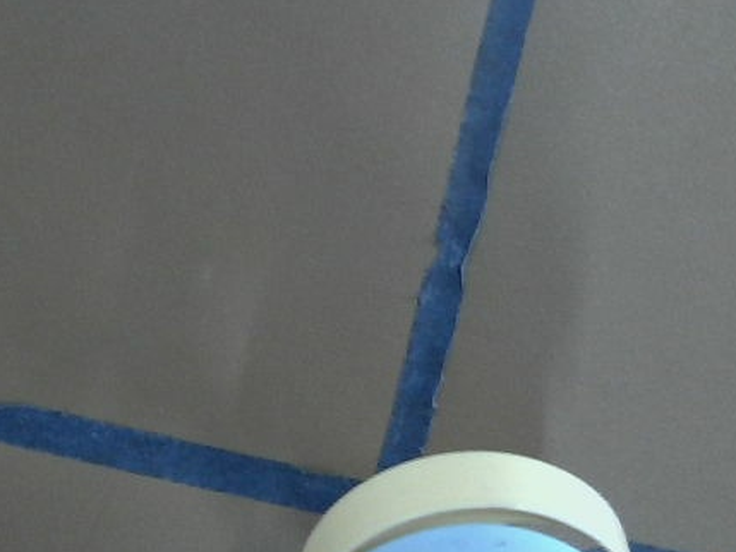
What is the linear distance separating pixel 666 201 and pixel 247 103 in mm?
101

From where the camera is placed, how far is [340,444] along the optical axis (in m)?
0.19

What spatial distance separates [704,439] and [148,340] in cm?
13.5

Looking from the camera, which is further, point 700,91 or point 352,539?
point 700,91

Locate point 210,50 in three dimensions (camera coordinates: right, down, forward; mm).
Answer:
(-36, -51, 180)

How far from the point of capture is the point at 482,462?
144mm

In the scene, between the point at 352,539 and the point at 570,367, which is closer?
the point at 352,539

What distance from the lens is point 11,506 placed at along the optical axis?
0.19 m

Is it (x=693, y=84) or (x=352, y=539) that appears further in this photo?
(x=693, y=84)

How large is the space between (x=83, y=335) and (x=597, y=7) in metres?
0.14

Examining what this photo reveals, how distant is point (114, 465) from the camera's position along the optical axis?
18.7 cm

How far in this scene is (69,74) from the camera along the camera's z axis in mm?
180

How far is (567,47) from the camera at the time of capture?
18.3 centimetres

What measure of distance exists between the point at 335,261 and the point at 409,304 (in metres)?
0.02

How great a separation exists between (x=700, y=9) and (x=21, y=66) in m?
0.16

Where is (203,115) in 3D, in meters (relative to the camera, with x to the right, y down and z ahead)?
(-0.037, -0.036, 0.182)

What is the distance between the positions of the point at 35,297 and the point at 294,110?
7.2cm

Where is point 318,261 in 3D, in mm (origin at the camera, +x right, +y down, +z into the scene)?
(-11, -3, 185)

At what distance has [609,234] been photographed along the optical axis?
0.19 meters

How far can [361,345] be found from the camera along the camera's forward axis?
0.19 meters

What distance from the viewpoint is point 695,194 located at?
188mm
